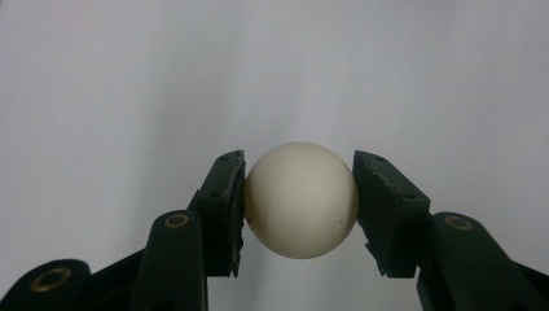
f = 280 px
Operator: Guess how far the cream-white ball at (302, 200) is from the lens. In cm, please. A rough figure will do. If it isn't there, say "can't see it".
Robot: 8
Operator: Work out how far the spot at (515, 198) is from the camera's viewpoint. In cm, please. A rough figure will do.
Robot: 20
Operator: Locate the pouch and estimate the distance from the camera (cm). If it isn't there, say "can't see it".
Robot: can't see it
